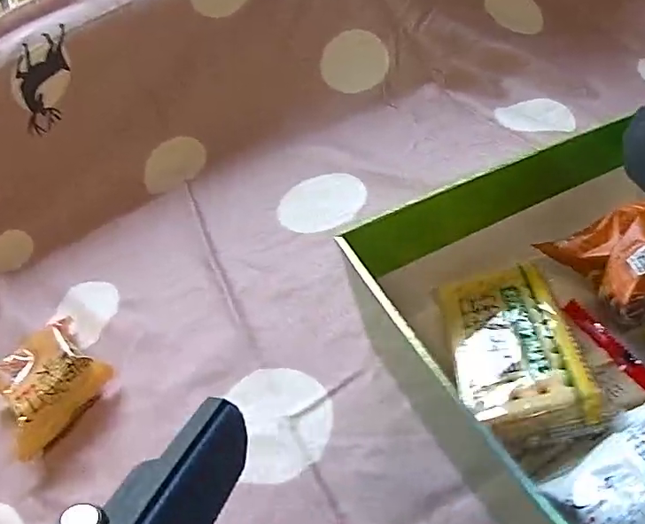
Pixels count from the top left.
Pixel (210, 170) has a depth from the camera of 49 cm.
Comparing pixel (159, 167) and pixel (210, 506), the smaller distance from the camera belongs to pixel (210, 506).
From where the picture was taken, pixel (503, 501) is about 16 cm away.
